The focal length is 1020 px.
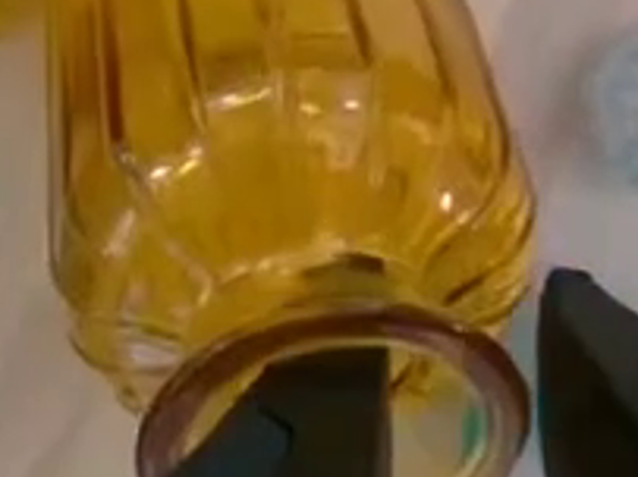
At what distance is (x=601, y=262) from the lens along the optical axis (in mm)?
341

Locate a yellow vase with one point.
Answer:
[271, 123]

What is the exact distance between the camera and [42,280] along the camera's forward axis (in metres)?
0.205

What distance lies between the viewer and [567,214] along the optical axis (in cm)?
34.1

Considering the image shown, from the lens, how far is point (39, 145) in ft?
0.669

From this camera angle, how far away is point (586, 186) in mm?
339

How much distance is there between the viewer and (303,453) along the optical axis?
2.83 inches

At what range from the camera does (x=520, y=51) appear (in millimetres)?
339

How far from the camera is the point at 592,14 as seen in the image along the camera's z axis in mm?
337
